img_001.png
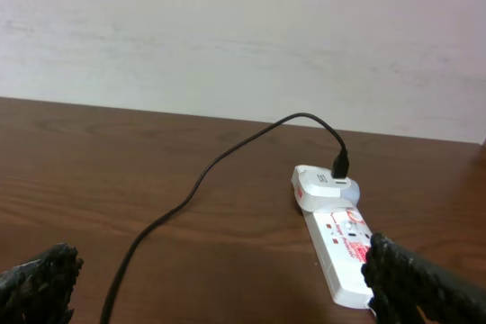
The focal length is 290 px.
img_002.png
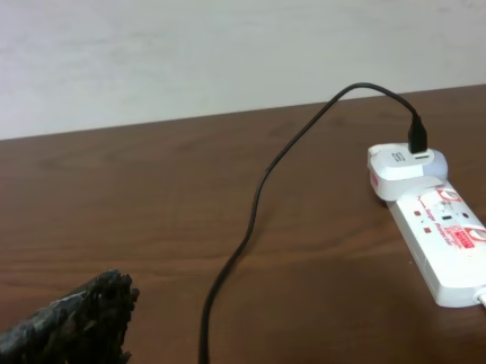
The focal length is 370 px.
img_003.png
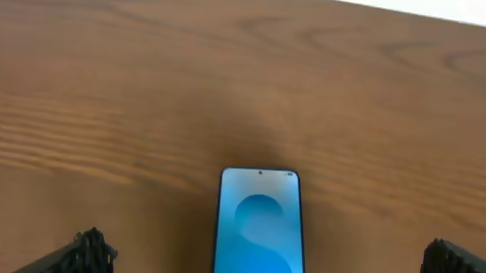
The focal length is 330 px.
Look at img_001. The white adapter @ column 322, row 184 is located 0.27 metres from the end effector's fingertips.
